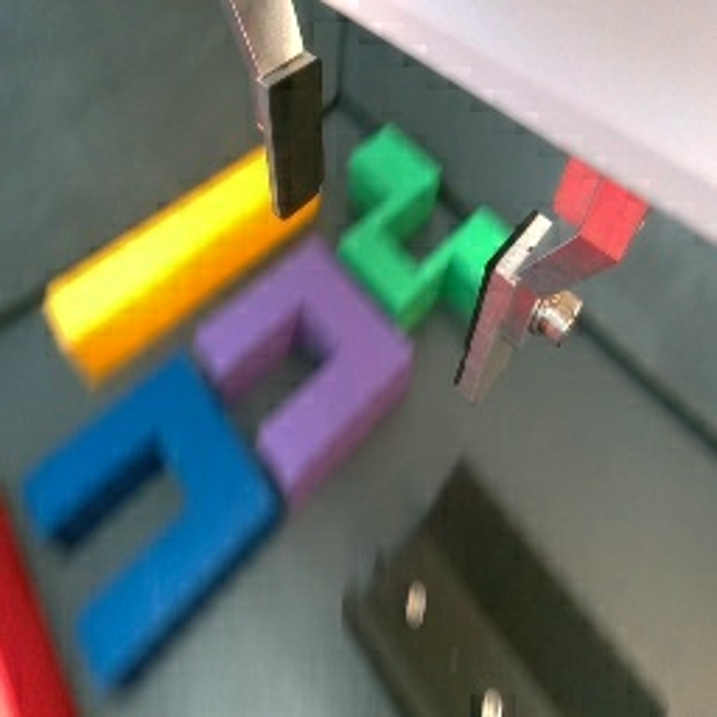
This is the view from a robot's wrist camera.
camera-to-green block seen at (387, 261) distance:
30.6 cm
distance from camera to the surface at (639, 550):
25.5 cm
camera proximity the surface at (401, 679) vs the surface at (659, 600):
the surface at (401, 679)
farther from viewpoint the purple block seen at (348, 387) vs the surface at (536, 197):
the surface at (536, 197)
true distance the surface at (354, 541) to the purple block seen at (348, 387):
6.7 cm
3D dist the green block seen at (387, 261) to the surface at (536, 197):
12.7 cm
farther item, the surface at (116, 113) vs the surface at (354, 541):
the surface at (116, 113)
